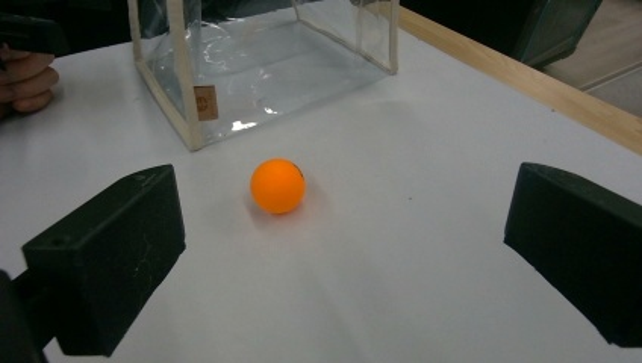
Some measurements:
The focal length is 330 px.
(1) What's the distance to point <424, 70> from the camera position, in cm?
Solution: 39
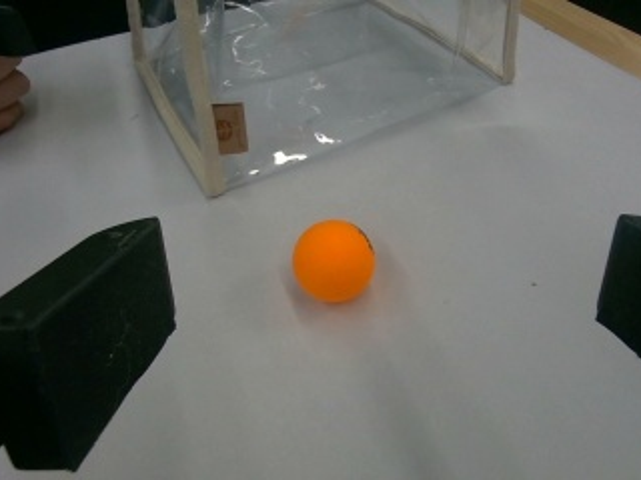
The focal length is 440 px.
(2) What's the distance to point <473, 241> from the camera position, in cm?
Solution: 24
